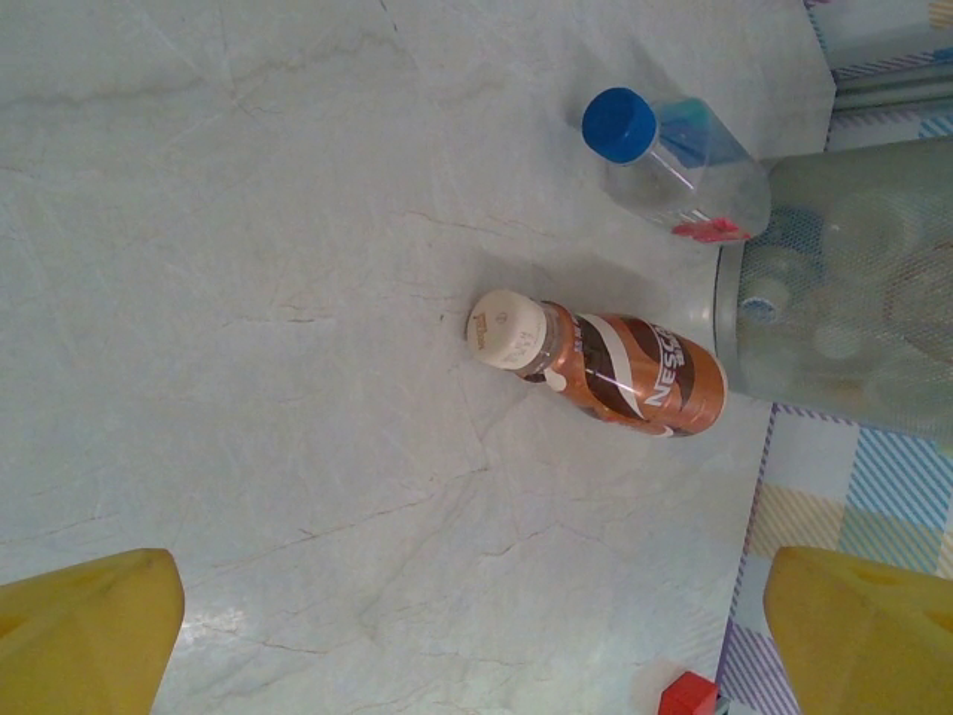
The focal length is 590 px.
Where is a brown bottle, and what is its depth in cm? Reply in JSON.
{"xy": [636, 376], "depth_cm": 27.4}
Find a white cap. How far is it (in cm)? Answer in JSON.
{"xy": [508, 321], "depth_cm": 23.9}
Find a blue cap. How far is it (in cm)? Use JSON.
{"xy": [620, 125], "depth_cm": 26.5}
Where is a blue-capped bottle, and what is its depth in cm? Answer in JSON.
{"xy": [679, 172], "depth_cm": 28.9}
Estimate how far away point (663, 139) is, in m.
0.282
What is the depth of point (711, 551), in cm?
55.9
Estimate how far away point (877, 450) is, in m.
0.637
